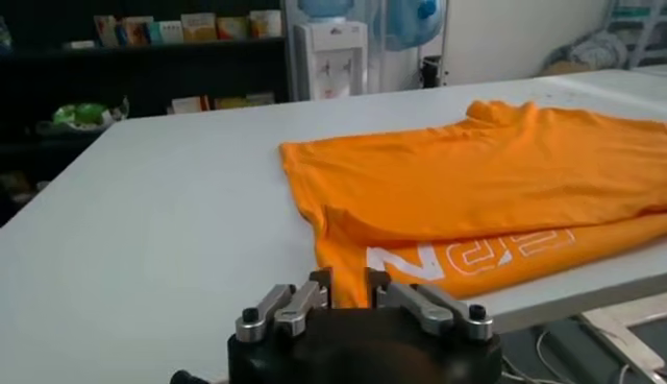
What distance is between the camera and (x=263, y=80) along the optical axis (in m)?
1.887

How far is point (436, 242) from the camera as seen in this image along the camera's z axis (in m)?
0.305

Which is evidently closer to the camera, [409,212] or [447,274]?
[447,274]

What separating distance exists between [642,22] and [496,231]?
107.88 inches

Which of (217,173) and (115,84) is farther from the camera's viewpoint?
(115,84)

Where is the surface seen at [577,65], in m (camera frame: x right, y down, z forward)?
(1.547, -0.831, 2.173)

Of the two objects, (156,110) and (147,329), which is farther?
(156,110)

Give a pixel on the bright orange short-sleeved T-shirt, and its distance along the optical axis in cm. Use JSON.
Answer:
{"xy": [489, 192], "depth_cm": 37.3}

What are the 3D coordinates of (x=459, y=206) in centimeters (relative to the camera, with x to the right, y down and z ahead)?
(12.6, 1.1, 35.1)

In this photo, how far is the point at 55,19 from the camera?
1569 millimetres

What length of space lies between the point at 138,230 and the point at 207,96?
1687mm

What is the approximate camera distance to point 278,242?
0.318 metres

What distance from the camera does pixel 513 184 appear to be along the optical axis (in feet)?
1.264

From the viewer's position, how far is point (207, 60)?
1.777m

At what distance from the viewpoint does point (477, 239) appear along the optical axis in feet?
1.007

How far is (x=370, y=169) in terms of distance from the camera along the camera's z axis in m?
0.433

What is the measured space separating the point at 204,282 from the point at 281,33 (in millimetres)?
1572

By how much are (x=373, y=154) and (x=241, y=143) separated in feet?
0.698
